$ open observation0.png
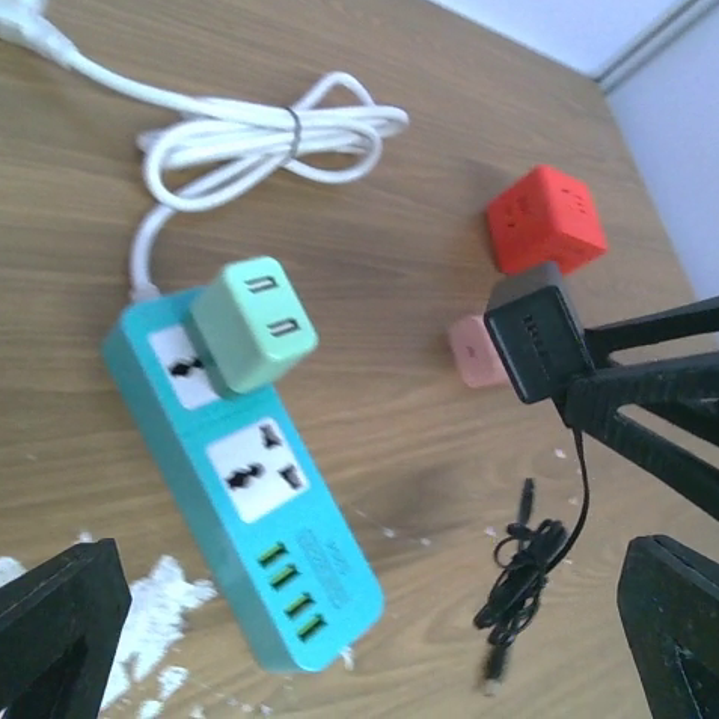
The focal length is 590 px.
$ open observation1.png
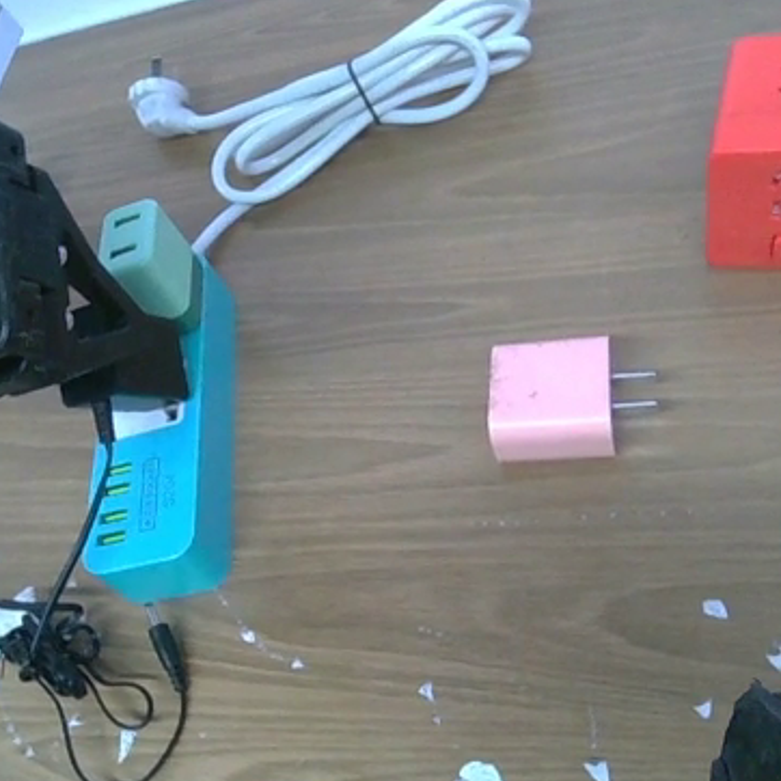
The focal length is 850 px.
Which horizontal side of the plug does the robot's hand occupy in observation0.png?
right
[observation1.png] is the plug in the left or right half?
right
